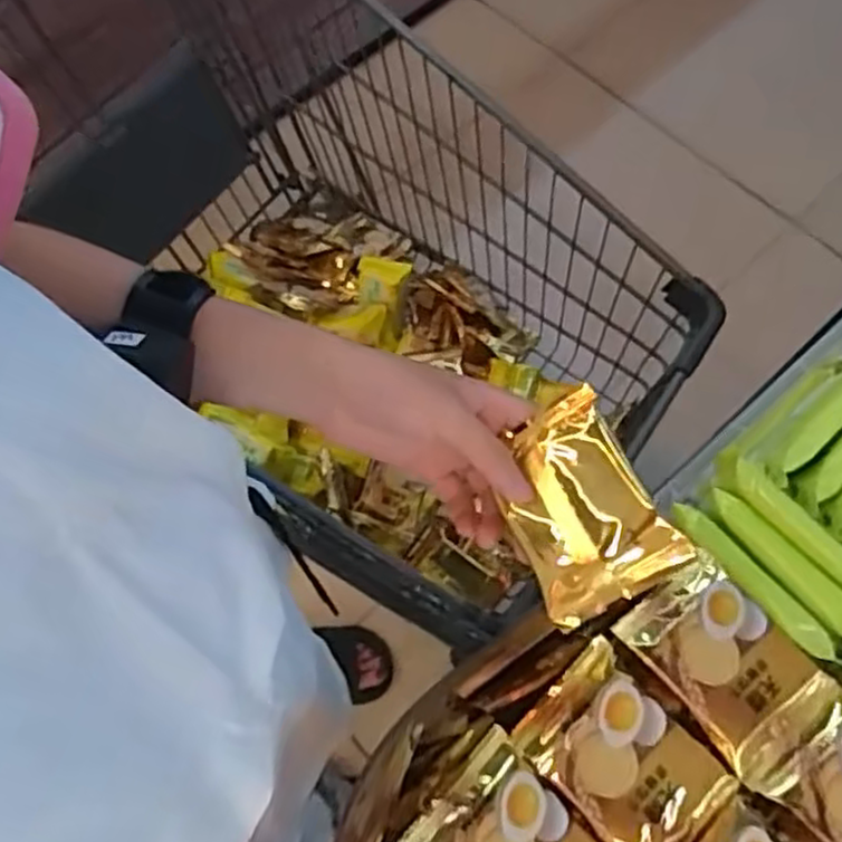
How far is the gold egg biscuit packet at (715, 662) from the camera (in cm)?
41.4
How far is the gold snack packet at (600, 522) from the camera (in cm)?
38.5
